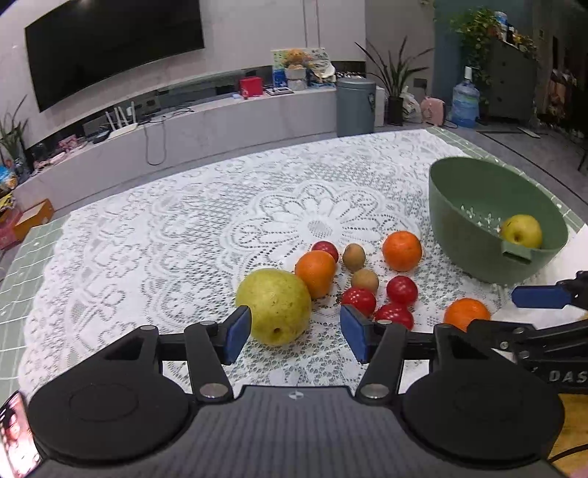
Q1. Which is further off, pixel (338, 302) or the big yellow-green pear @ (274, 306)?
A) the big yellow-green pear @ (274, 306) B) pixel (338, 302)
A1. B

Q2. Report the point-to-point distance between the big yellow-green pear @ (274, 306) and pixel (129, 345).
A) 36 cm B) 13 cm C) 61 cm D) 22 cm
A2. B

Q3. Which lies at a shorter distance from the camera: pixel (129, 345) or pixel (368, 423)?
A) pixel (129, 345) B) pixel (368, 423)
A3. B

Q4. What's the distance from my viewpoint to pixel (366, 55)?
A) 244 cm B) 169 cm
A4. B

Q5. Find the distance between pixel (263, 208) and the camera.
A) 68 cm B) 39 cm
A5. B

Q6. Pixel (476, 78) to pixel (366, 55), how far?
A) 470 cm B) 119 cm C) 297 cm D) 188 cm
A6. B

